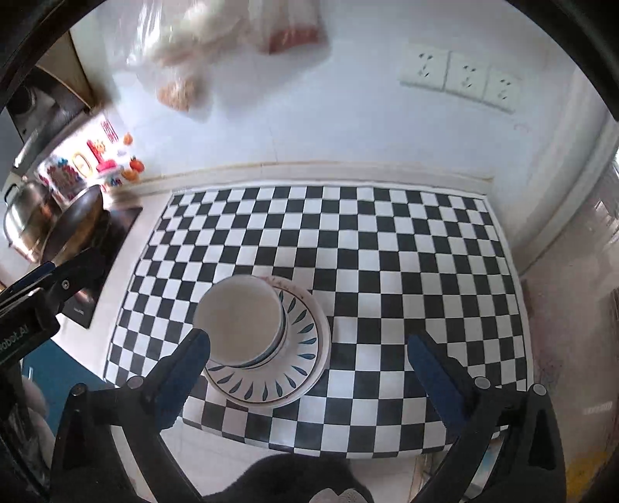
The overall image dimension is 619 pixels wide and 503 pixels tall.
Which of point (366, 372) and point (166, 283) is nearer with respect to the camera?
point (366, 372)

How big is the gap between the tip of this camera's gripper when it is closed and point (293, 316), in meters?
0.208

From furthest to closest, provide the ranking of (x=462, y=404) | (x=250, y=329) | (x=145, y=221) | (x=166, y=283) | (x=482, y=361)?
(x=145, y=221)
(x=166, y=283)
(x=482, y=361)
(x=250, y=329)
(x=462, y=404)

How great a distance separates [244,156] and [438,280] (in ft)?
1.617

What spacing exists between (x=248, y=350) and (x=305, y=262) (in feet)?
0.720

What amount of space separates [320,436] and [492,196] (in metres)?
0.661

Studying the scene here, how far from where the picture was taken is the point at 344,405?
0.299m

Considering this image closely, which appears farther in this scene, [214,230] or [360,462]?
[214,230]

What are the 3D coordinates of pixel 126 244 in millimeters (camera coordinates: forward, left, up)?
(513, 498, 53)

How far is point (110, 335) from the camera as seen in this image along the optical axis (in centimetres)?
38.0

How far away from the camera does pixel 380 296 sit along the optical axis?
0.380 m

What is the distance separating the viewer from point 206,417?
11.68 inches

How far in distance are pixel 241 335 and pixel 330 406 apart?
173 mm

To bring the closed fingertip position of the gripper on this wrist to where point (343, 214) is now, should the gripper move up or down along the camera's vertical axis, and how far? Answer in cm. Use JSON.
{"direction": "up", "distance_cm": 13.7}

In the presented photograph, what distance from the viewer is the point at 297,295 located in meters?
0.346

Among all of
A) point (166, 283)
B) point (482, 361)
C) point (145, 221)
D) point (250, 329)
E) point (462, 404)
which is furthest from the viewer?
point (145, 221)

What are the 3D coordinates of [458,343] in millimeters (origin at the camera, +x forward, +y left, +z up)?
(321, -245, -130)

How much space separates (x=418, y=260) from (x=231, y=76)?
0.495 meters

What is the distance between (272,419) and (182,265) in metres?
0.345

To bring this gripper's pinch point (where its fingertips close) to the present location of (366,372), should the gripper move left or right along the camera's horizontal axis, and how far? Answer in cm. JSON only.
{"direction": "right", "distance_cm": 8.4}

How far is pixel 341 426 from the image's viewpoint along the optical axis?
0.928 feet

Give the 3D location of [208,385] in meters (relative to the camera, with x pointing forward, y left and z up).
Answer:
(0.324, 0.161, -0.195)

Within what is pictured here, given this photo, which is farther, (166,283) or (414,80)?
(166,283)

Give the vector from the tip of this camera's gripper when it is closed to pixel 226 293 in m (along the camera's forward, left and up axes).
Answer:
(0.140, 0.098, 0.002)

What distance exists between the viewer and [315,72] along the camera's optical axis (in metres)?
0.323

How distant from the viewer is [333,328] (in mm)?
361

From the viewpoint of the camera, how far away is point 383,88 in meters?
0.332
